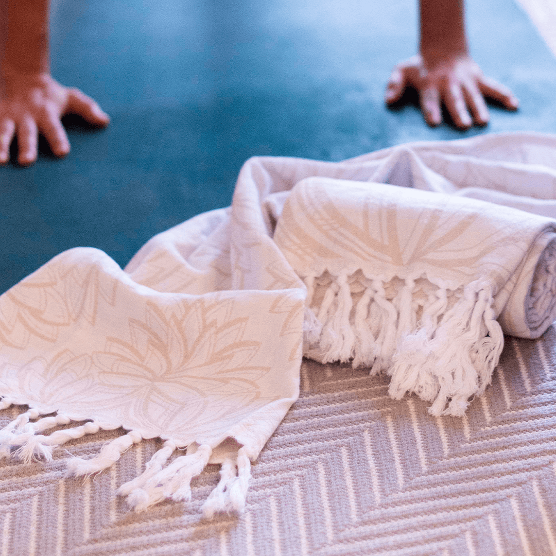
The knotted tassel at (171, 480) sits 820 mm from the camera.
